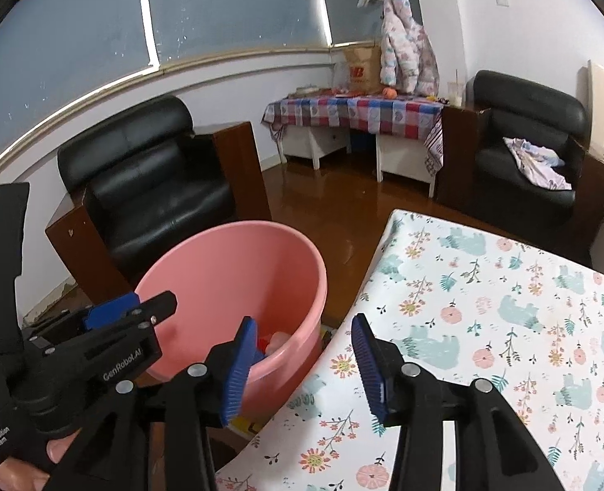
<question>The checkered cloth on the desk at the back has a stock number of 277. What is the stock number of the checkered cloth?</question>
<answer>Stock number 277</answer>
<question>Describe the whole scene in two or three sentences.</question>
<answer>A black gripper is in the foreground of a room with a shiny brown floor and white walls. A large pink tub stands beside a surface covered with a white cloth printed with flowers and animals. Behind them are black armchairs with wooden sides and a desk covered with a checkered cloth.</answer>
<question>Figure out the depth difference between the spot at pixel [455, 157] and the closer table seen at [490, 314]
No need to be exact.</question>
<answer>32 in</answer>
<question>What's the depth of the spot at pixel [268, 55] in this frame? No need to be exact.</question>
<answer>60 in</answer>
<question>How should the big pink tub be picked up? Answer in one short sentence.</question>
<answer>Grip it firmly by the rim and keep it upright so the things inside don't fall out.</answer>
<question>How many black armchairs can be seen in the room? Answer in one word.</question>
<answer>Two</answer>
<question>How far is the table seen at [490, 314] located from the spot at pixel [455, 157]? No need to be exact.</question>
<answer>43 in</answer>
